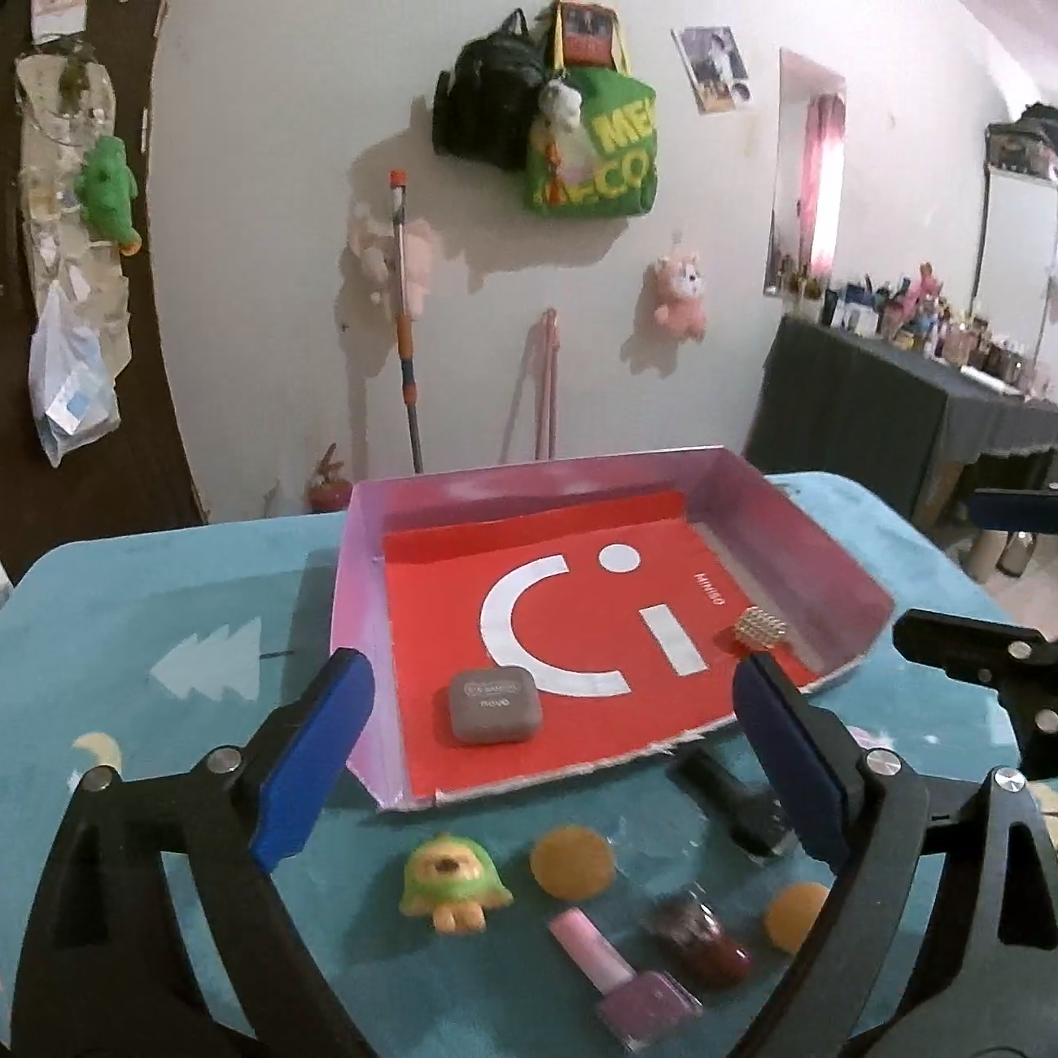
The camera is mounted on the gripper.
> Does the grey eye shadow case measure less than 2cm from side to side?
no
> For the log: distance between the grey eye shadow case at x=490, y=706 and the green toy at x=449, y=880?
~10.1cm
> Using depth, how far is the black bottle at x=734, y=802 from the gold studded box at x=760, y=629?
About 12.3cm, straight-line.
